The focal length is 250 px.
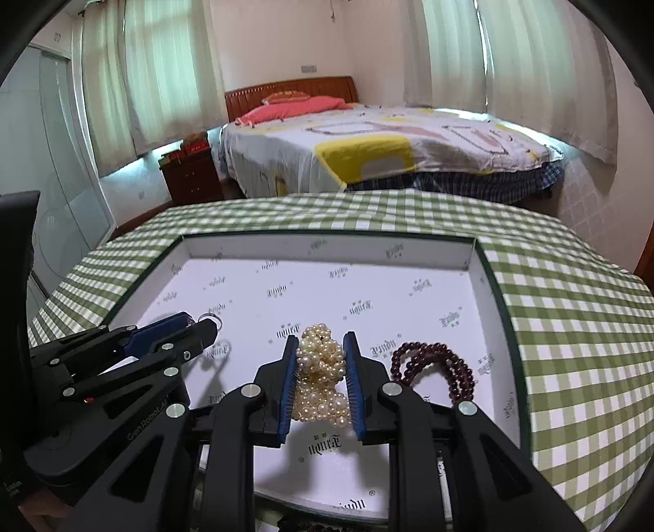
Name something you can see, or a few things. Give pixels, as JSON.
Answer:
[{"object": "checked tablecloth", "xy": [572, 327]}, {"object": "bunched pearl necklace", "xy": [321, 373]}, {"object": "dark red bead bracelet", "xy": [438, 356]}]

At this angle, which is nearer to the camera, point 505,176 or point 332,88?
point 505,176

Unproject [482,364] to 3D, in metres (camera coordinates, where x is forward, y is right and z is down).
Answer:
(0.135, 0.108, 0.055)

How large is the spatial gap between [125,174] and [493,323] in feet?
8.64

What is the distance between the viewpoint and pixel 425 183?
0.48m

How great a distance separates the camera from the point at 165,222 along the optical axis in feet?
1.31

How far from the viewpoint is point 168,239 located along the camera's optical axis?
343 millimetres

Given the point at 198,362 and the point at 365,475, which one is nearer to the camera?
the point at 365,475

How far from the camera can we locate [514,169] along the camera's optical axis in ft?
2.00

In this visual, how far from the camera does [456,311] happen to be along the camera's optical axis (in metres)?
0.17

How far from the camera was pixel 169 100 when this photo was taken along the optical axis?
1.44 m

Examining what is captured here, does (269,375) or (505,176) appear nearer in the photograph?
(269,375)

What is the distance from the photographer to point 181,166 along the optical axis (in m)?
1.61

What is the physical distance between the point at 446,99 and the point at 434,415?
186.0cm

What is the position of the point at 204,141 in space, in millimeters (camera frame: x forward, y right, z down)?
(1638, -928, -1127)

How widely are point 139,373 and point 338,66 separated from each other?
294.5 cm

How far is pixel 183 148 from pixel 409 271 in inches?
84.15

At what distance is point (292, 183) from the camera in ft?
1.71
